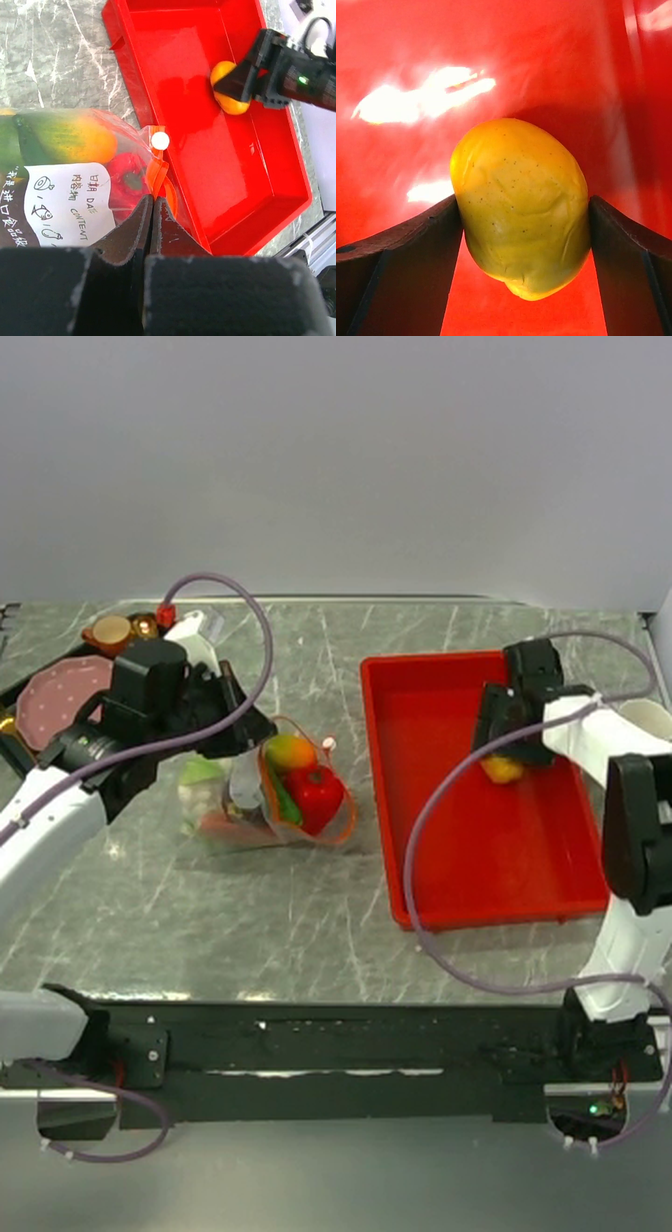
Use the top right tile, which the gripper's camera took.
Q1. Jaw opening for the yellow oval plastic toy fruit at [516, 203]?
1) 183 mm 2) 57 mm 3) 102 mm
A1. 2)

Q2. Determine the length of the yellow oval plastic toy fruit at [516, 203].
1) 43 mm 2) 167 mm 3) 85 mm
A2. 3)

